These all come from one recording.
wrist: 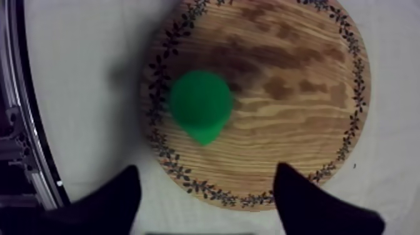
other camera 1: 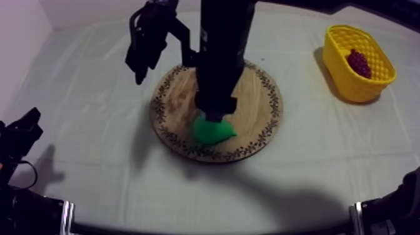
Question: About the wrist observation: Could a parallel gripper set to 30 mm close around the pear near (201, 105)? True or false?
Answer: false

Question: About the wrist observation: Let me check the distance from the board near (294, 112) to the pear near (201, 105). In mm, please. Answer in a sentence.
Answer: The 3D distance between the board near (294, 112) and the pear near (201, 105) comes to 135 mm.

